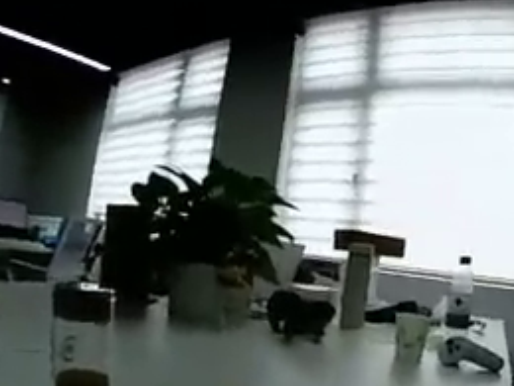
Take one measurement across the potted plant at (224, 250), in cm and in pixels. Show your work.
Real size ≈ 33.4 cm
Endpoints: (205, 174), (241, 318)
Size in pixels = √((241 − 205)² + (318 − 174)²) = 148 px
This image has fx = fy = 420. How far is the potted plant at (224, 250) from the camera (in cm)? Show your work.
Depth = focal length × real size ÷ size in pixels = 420 × 33.4 ÷ 148 = 94.8 cm
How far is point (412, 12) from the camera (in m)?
2.33
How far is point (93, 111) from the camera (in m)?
4.11
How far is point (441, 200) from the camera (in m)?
2.19
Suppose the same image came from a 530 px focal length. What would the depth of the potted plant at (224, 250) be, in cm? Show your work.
Depth = focal length × real size ÷ size in pixels = 530 × 33.4 ÷ 148 = 119.6 cm
